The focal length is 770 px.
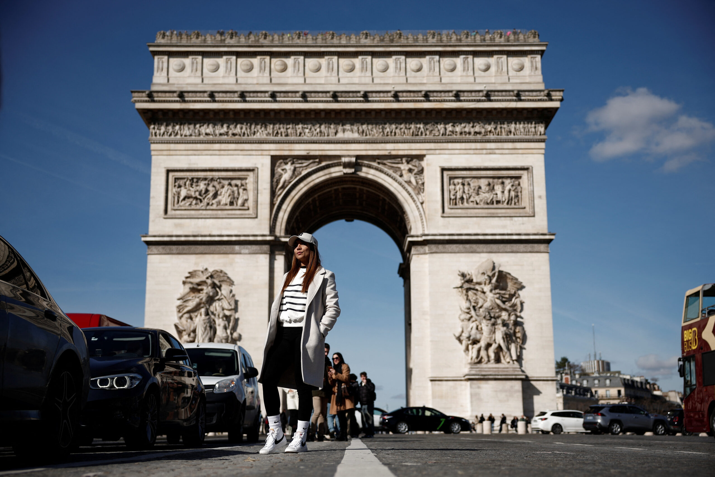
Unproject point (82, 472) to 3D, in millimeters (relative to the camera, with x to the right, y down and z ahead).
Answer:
(-1616, 1374, 4527)

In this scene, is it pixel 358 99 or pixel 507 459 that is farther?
pixel 358 99

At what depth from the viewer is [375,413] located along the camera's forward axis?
45969 millimetres

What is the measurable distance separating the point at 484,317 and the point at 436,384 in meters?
2.86

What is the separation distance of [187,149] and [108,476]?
2504 cm

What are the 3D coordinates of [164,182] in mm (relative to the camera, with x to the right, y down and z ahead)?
(-7052, -2047, 28062)

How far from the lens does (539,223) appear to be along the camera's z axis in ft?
91.7

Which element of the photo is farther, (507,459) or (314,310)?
(314,310)

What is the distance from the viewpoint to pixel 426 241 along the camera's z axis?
27.8 meters

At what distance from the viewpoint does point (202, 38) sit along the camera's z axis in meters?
29.1

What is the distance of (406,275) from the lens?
3234cm

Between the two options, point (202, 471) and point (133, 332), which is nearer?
point (202, 471)

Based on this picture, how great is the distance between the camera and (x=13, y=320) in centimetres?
492

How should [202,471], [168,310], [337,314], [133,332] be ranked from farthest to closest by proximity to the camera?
1. [168,310]
2. [133,332]
3. [337,314]
4. [202,471]

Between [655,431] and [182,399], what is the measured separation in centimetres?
2749

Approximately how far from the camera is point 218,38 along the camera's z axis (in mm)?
29125

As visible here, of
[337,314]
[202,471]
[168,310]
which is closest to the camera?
[202,471]

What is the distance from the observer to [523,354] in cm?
2702

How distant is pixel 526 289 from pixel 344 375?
48.8 ft

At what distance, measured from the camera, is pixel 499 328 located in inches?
1054

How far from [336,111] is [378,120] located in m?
1.58

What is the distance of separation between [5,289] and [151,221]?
23.4m

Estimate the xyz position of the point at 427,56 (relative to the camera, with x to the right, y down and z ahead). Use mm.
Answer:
(2651, -6907, 29281)
